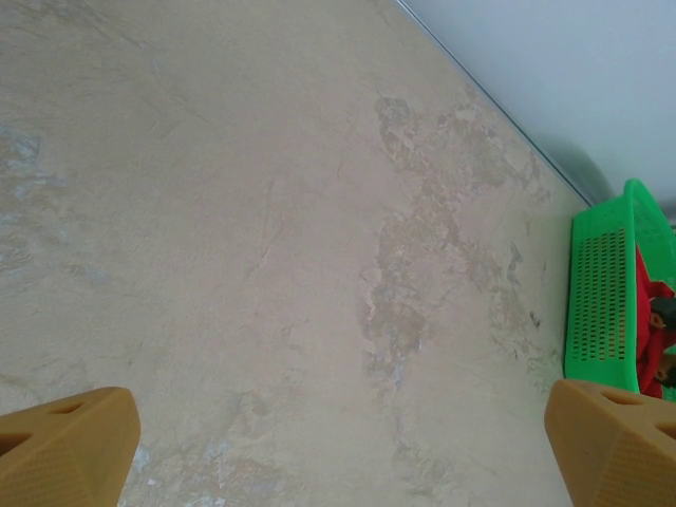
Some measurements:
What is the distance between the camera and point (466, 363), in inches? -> Close to 17.4 in.
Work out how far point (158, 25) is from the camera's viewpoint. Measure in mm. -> The camera is 286 mm from point (158, 25).
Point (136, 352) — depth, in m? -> Depth: 0.243 m.
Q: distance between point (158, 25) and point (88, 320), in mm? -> It's about 206 mm.
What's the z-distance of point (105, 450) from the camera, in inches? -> The depth is 3.3 in.
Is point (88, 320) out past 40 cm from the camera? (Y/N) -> N
